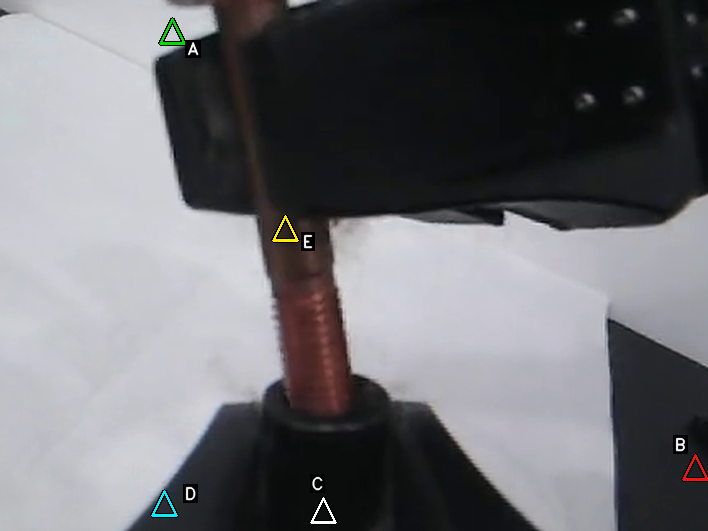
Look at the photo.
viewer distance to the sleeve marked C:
4.1 inches
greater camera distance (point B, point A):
Point A
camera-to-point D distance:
3.4 inches
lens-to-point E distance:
4.0 inches
